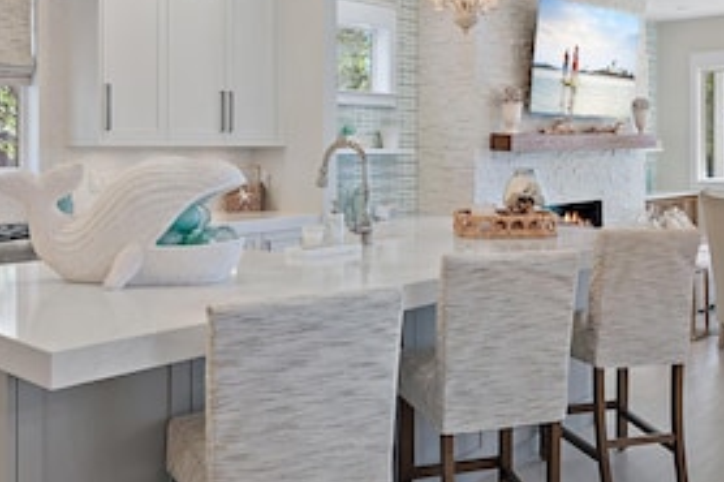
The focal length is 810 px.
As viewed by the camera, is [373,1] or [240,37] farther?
[373,1]

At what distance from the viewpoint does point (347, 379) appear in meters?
1.91

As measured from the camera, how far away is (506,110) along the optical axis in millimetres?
6273

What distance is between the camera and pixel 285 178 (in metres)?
5.19

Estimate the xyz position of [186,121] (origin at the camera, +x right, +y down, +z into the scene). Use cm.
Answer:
(-99, -70, 474)

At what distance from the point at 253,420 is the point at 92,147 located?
313 cm

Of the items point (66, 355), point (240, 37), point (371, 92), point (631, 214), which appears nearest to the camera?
point (66, 355)

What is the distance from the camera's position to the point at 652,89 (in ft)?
32.0

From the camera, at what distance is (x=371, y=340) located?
1.92 metres

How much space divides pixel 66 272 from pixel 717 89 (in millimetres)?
8910

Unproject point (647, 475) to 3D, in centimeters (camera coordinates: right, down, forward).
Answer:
(116, 94, 331)

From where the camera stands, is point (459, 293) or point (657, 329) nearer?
point (459, 293)

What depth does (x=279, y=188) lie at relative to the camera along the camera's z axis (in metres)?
5.24

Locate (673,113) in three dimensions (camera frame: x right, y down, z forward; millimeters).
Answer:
(3930, -1600, 9744)

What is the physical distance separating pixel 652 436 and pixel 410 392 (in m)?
1.10

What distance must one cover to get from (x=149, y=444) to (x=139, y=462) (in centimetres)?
5

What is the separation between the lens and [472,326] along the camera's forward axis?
7.69ft

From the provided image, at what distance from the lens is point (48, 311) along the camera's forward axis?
209cm

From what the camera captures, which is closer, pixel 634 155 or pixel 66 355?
pixel 66 355

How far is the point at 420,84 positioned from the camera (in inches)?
247

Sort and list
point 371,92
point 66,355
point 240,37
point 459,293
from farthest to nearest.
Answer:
point 371,92 → point 240,37 → point 459,293 → point 66,355

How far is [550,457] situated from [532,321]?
427mm

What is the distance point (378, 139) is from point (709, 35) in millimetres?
5461
